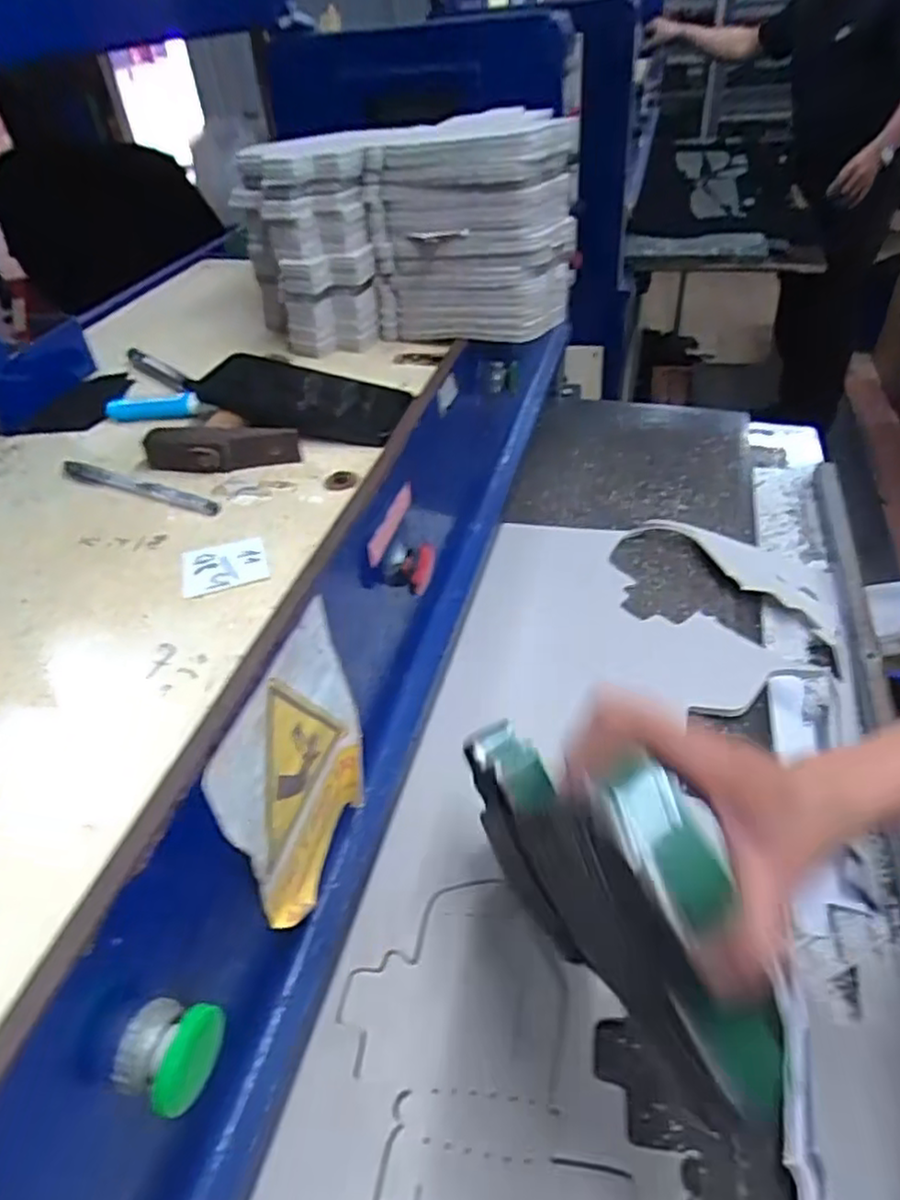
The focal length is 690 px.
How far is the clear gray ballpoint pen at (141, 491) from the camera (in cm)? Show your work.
Edges: (62, 467), (219, 509)
True size across the view ≈ 11.5 cm
Size in pixels = sqrt((219 - 62)^2 + (509 - 467)^2) = 163 px
Depth = focal length * true size / size in pixels = 690 * 11.5 / 163 = 48.7 cm
